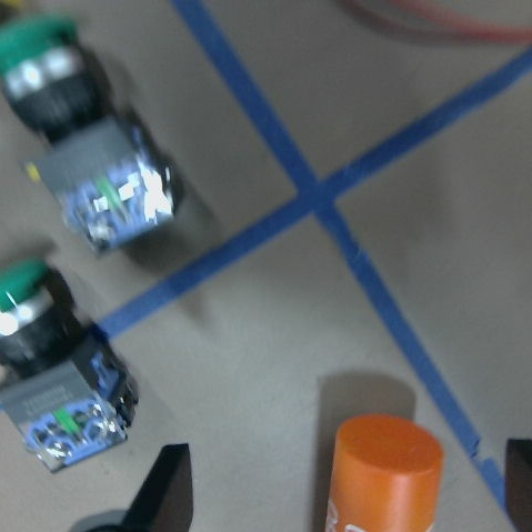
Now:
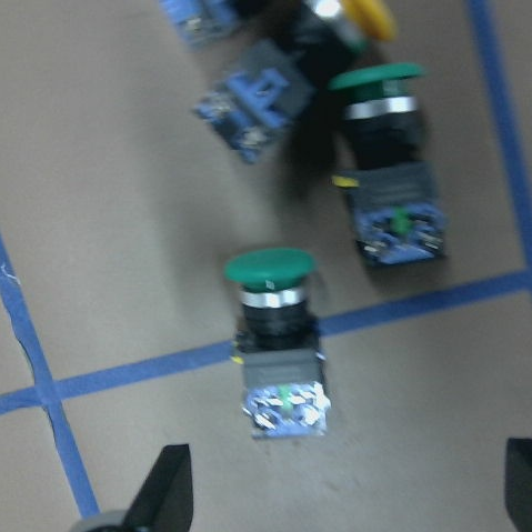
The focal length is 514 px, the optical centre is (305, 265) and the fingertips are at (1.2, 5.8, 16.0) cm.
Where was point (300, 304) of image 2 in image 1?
[43, 317]
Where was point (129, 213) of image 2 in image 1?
out of view
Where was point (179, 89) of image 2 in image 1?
out of view
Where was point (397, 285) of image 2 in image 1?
[167, 257]
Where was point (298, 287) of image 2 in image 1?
[32, 298]
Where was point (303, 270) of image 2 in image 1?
[26, 279]
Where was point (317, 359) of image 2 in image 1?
[87, 368]
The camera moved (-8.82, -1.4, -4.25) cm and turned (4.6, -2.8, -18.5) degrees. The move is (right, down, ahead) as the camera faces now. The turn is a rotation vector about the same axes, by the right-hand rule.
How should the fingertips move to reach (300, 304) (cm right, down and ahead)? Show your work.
In image 1: (43, 317)
Lens distortion: small
Corrected for the turn = (43, 317) rotated by (-4.6, 2.8, 18.5) degrees = (63, 276)
Shift in x = 63 - 300 = -237 px
Pixels from centre = 63 - 305 = -242 px
Depth = (focal length * move right - pixels from centre * move ahead) / shift = (514 * (-8.82) - (-242) * (-4.25)) / (-237) = (-4533.48 - 1028.5) / (-237) = -5561.98 / (-237) = 23.5 cm
Right of the camera = (x - centre x) * depth / focal length = (300 - 305) * 23.5 / 514 = -0.2 cm
Down from the camera = (y - centre y) * depth / focal length = (304 - 265) * 23.5 / 514 = 1.8 cm
From the fingertips = (right, down, depth) - fingertips = (-0.2, 1.8, 23.5) - (1.2, 5.8, 16.0) = (-1.4, -4.0, 7.5) cm
Is that point where the fingertips would close? no
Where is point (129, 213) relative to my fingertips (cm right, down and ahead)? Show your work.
In image 1: out of view, so can't triangulate
Estimated depth ~ 24.9 cm
Right of the camera = (x - centre x) * depth / focal length = (129 - 305) * 24.9 / 514 = -8.5 cm
Down from the camera = (y - centre y) * depth / focal length = (213 - 265) * 24.9 / 514 = -2.5 cm
From the fingertips = (right, down, depth) - fingertips = (-8.5, -2.5, 24.9) - (1.2, 5.8, 16.0) = (-9.7, -8.3, 8.9) cm
Is that point where the fingertips would close? no
